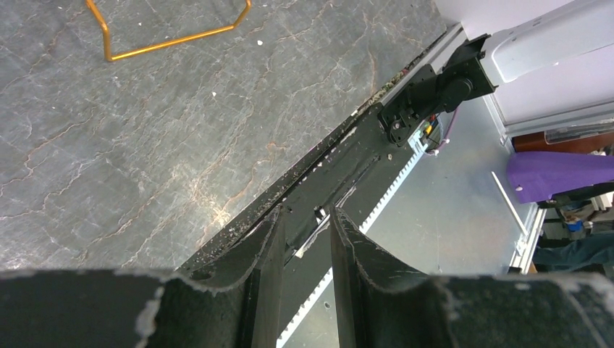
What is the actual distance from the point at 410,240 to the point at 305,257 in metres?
0.21

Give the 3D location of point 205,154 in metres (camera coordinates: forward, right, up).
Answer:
(0.340, -0.116, 0.023)

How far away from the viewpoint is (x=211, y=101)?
35.0cm

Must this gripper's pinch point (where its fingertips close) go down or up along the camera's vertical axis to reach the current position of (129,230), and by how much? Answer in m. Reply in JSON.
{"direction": "down", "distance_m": 0.033}

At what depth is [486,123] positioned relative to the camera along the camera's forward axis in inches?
28.92

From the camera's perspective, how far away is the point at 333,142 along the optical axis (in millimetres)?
453

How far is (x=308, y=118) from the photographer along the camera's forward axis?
42.9 cm

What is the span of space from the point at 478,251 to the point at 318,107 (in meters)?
0.47

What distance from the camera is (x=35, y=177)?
10.04 inches

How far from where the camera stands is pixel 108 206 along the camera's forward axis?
0.28 m

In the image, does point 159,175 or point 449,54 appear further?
point 449,54

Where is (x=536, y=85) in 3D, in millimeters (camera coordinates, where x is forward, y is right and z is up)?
(702, 508, 204)

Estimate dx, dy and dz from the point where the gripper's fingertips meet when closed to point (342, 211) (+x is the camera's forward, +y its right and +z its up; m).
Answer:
(0.292, 0.045, -0.032)

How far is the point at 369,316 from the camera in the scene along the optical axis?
0.05 meters

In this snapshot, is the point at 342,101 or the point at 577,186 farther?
the point at 577,186

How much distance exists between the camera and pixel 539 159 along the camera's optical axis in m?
0.73

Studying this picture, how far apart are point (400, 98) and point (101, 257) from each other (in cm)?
47.1

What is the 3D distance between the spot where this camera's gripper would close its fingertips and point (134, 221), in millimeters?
220

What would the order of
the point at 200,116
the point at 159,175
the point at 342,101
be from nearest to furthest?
the point at 159,175 < the point at 200,116 < the point at 342,101

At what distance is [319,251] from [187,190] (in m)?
0.18

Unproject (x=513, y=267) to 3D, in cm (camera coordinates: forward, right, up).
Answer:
(71.9, 46.6, -21.2)

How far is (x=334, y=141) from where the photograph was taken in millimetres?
456

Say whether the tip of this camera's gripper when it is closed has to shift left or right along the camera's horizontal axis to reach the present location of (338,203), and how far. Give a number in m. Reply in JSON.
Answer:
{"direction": "right", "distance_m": 0.039}

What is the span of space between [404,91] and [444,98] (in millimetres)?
81

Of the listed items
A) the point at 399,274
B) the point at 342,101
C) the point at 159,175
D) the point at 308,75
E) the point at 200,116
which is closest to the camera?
the point at 399,274

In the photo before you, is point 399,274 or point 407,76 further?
point 407,76

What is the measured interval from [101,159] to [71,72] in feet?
0.27
